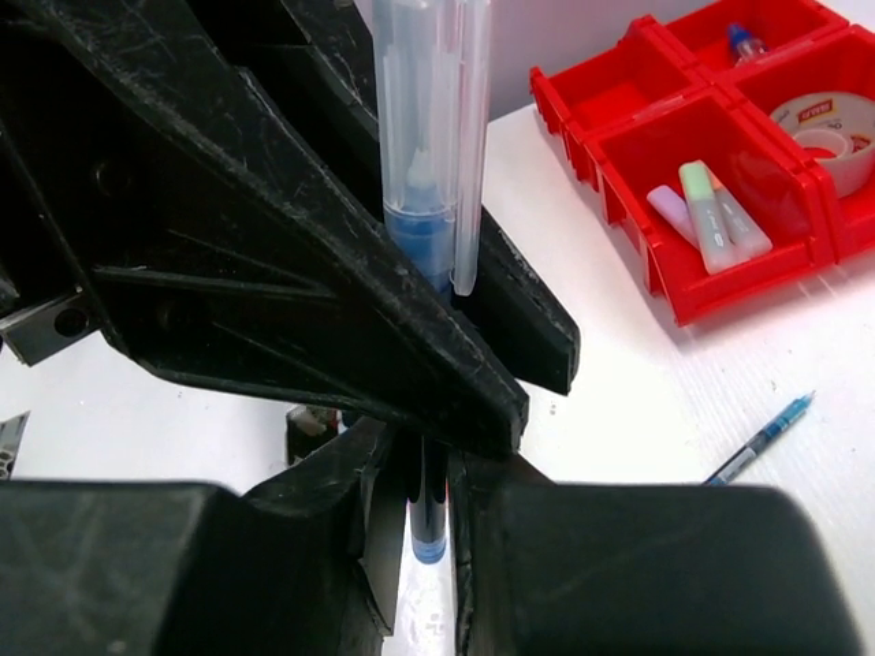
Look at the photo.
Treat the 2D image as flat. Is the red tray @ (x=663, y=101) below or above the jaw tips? above
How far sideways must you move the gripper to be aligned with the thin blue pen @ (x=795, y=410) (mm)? 243 millimeters right
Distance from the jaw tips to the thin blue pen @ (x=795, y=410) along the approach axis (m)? ~0.111 meters
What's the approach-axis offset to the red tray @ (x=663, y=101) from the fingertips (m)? ~0.368 meters
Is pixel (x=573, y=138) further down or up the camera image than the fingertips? up
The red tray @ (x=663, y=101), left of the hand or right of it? right
